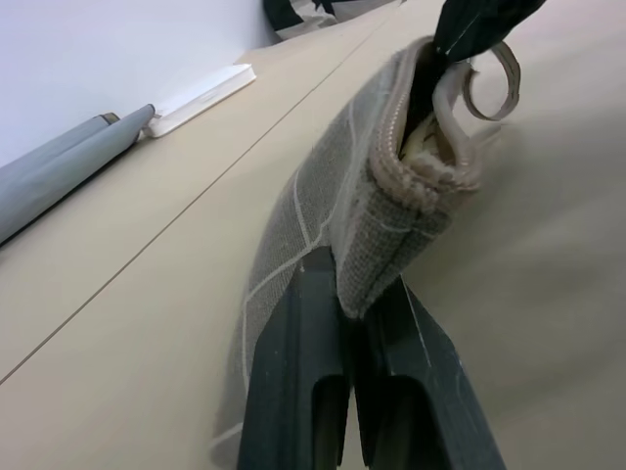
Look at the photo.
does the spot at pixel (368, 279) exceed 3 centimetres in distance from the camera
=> Yes
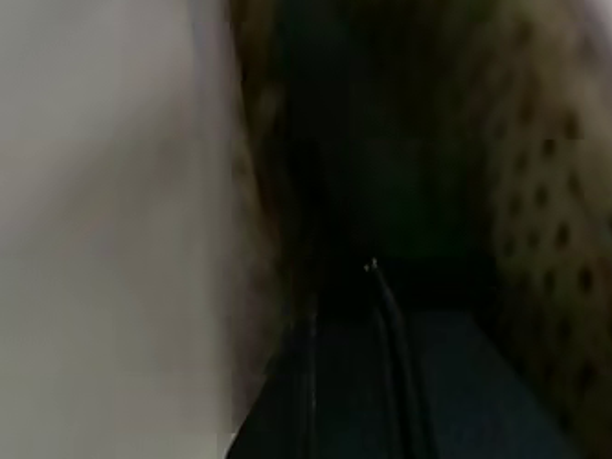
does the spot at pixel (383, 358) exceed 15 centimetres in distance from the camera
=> No
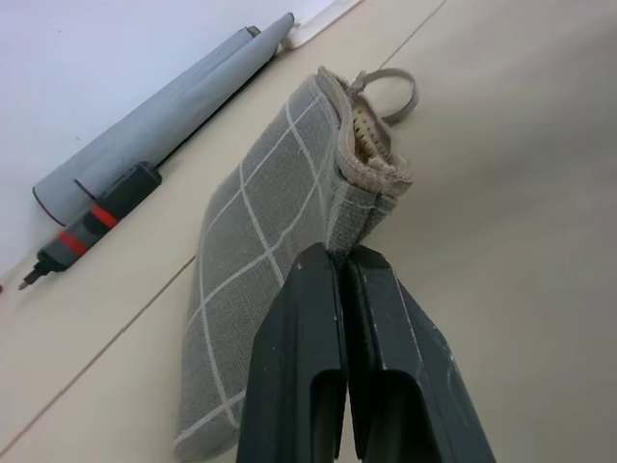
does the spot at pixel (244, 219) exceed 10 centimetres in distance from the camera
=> Yes
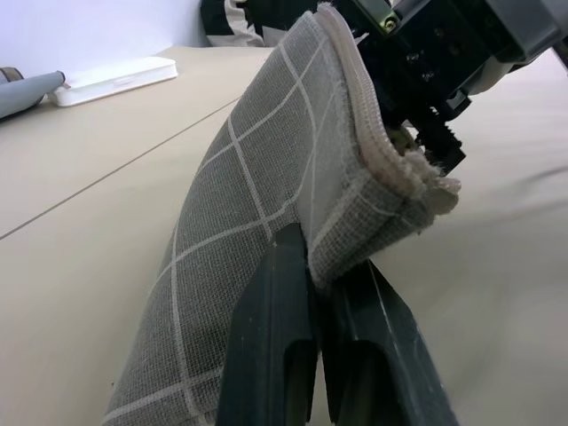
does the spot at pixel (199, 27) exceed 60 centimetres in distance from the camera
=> Yes
